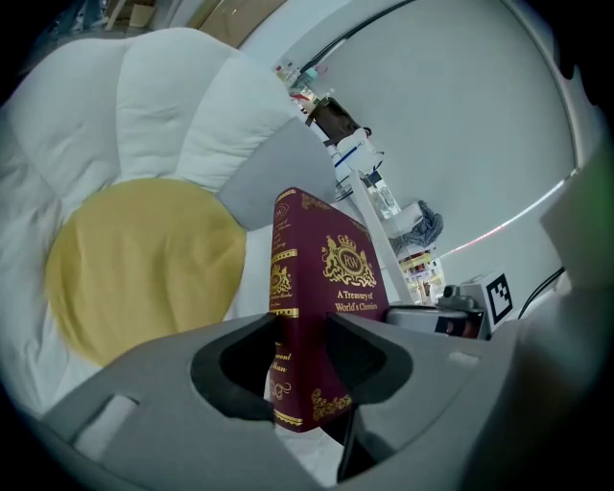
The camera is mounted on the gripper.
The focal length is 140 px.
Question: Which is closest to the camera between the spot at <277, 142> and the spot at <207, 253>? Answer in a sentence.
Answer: That's the spot at <207, 253>.

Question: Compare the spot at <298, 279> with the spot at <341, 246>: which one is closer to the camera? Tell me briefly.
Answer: The spot at <298, 279>, by the look of it.

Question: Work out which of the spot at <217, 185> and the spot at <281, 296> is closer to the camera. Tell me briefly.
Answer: Going with the spot at <281, 296>.

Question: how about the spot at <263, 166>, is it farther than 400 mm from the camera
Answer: no

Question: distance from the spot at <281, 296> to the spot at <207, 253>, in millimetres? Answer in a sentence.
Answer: They're about 213 mm apart.

